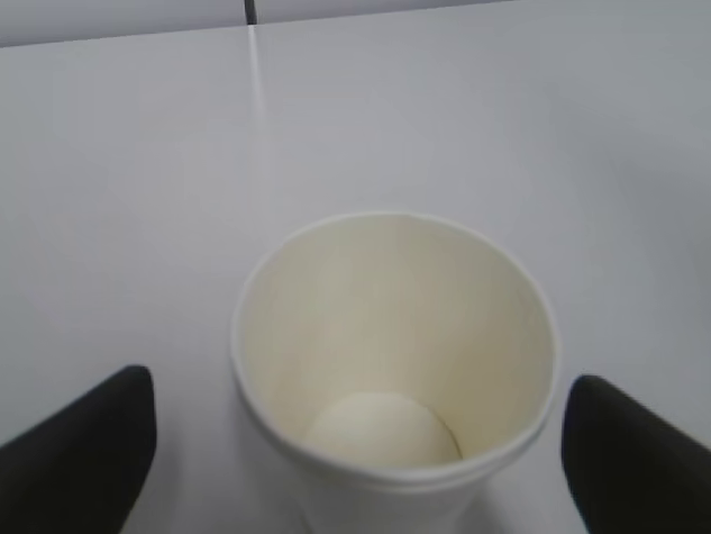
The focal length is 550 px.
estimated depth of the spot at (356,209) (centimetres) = 27.5
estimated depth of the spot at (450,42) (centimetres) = 40.7
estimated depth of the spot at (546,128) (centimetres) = 32.6
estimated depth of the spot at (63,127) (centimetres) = 32.5
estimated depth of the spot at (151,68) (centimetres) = 37.7
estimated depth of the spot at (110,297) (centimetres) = 23.6
